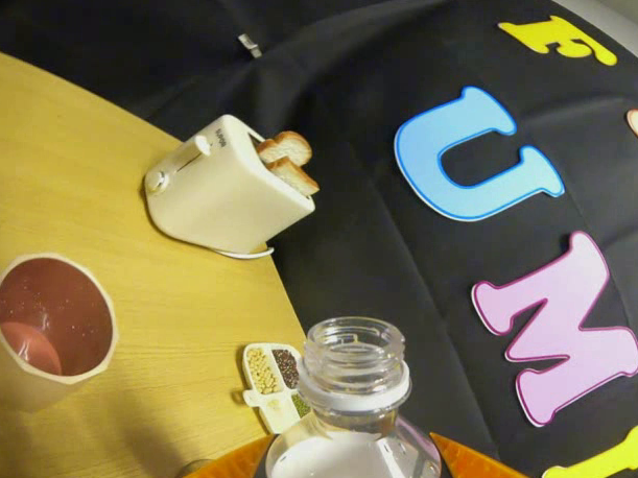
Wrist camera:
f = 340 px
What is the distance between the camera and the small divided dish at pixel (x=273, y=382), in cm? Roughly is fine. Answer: 41 cm.
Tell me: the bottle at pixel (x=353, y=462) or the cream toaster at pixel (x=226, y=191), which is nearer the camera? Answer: The bottle.
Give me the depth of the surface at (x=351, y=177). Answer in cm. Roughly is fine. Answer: 73 cm.
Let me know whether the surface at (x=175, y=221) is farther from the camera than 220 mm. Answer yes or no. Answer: Yes.
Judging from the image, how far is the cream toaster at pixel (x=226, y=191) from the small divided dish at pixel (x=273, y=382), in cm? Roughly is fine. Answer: 29 cm.
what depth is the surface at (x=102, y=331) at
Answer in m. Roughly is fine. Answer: 0.17 m.
